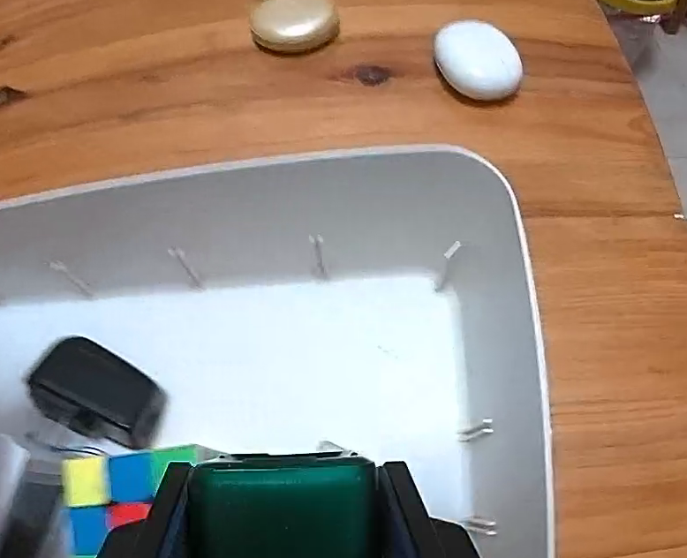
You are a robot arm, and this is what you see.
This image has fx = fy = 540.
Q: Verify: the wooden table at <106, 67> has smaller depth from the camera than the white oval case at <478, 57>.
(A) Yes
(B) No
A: B
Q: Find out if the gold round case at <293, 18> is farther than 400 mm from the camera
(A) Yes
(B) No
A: B
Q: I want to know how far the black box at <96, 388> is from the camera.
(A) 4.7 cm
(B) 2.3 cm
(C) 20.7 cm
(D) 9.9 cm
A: C
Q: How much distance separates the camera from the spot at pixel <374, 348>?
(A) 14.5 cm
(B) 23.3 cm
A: B
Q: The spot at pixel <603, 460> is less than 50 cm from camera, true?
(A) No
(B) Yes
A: B
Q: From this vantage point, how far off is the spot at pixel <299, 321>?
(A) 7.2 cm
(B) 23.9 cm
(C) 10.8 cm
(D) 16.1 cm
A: B
